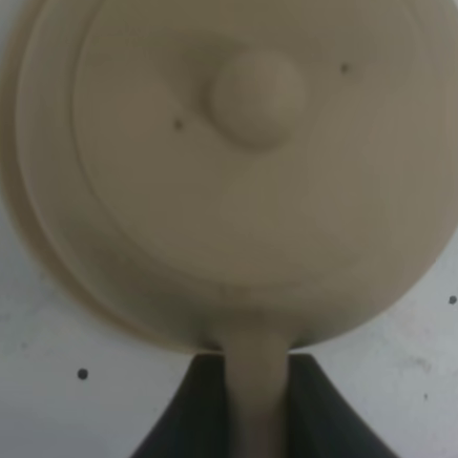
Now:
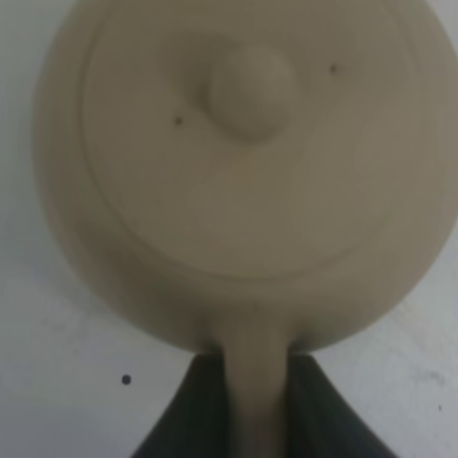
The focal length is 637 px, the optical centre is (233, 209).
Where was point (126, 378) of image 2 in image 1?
[82, 373]
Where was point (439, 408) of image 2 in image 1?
[425, 396]
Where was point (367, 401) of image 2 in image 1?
[348, 391]
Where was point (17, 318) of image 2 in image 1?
out of view
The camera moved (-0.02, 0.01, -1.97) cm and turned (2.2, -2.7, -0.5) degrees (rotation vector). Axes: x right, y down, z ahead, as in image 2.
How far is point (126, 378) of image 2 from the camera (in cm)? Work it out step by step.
Same point in image 1: (82, 373)
Lens distortion: small
With the camera's turn undone = (82, 373) rotated by (-2.2, 2.7, 0.5) degrees = (110, 396)
Parallax in y = 396 − 378 = 18 px
Pixels from centre = 396 − 209 = 187 px
Depth = (focal length × move down − pixels from centre × move ahead) ÷ parallax = (637 × 0.01 − 187 × (-1.97)) ÷ 18 = (6.37 − (-368.39)) ÷ 18 = 374.76 ÷ 18 = 20.8 cm
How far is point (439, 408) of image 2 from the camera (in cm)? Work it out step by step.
Same point in image 1: (425, 396)
Lens distortion: small
With the camera's turn undone = (425, 396) rotated by (-2.2, 2.7, 0.5) degrees = (459, 428)
Parallax in x = 459 − 439 = 20 px
Pixels from centre = 459 − 233 = 226 px
Depth = (focal length × move right − pixels from centre × move ahead) ÷ parallax = (637 × (-0.02) − 226 × (-1.97)) ÷ 20 = (-12.74 − (-445.22)) ÷ 20 = 432.48 ÷ 20 = 21.6 cm
